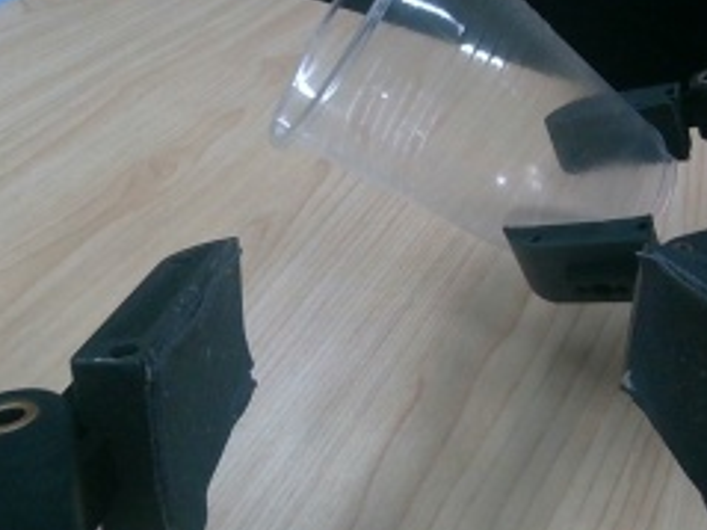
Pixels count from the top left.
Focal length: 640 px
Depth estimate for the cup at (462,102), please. 14.8 cm.
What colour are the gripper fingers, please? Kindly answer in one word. Black
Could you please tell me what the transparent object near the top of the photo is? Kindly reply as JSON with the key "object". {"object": "cup"}
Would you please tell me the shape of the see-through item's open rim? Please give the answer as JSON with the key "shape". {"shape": "round"}
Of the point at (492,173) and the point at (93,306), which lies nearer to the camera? The point at (492,173).
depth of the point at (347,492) 19.3 cm.
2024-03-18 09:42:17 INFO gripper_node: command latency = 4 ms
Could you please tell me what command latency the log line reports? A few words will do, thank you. 4 ms
